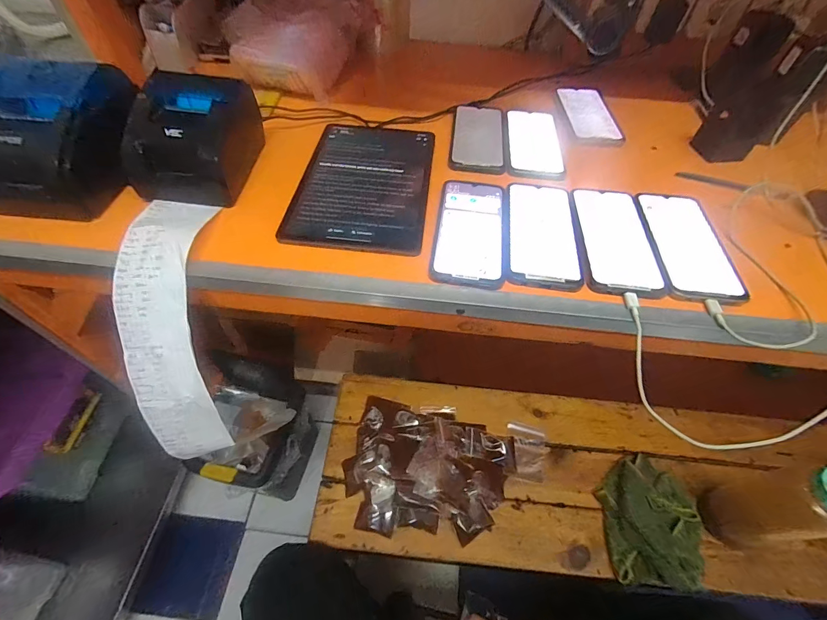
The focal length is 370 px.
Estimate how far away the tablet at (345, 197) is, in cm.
47.5
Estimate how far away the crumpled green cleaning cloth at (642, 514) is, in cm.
58.6
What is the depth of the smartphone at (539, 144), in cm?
54.6
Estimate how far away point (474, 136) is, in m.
0.549
